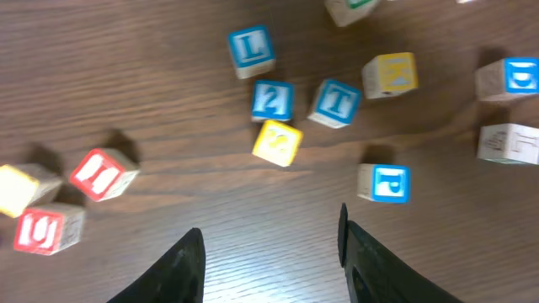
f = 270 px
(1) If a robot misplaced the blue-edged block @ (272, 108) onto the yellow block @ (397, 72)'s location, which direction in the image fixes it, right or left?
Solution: Left.
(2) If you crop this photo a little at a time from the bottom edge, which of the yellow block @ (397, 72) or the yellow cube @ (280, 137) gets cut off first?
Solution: The yellow cube.
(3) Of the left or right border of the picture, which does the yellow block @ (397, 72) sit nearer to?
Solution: Right.
